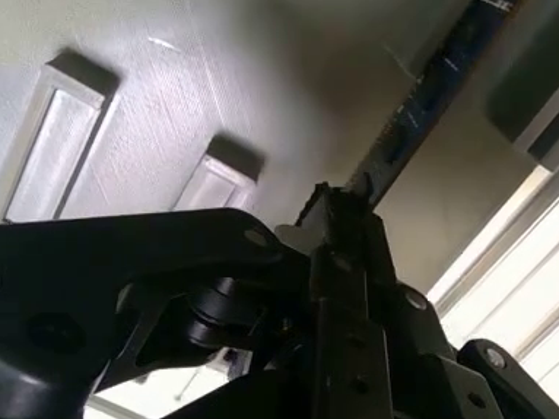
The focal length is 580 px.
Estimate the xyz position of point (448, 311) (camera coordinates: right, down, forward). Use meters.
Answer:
(0.063, 0.038, 0.208)

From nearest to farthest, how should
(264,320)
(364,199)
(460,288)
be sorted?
(264,320), (364,199), (460,288)

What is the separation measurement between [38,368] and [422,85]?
0.116 meters

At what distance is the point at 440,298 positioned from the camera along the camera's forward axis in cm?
20.6

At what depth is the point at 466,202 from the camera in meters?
0.180

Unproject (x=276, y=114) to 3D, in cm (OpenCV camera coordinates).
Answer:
(-0.1, -2.7, 17.1)

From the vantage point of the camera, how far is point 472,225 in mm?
184

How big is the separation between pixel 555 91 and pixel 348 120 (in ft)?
0.186

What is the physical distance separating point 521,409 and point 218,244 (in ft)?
0.202

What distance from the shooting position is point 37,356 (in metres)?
0.069

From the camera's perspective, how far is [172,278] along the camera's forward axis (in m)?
0.094

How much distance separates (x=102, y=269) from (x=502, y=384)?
0.073 metres

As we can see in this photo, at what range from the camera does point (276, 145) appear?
0.175 m

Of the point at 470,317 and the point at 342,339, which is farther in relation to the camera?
the point at 470,317

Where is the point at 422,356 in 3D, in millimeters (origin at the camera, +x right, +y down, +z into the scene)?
(25, 26, 98)

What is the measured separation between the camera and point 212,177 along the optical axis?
0.172 metres

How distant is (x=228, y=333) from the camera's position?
0.106 meters

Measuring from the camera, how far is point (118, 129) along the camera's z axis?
0.174 meters

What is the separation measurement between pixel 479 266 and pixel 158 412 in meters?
0.140

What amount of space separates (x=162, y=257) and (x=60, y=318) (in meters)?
0.023

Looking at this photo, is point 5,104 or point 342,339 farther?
point 5,104

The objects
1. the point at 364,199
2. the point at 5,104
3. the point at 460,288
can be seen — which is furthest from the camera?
the point at 460,288

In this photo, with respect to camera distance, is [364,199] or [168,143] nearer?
[364,199]
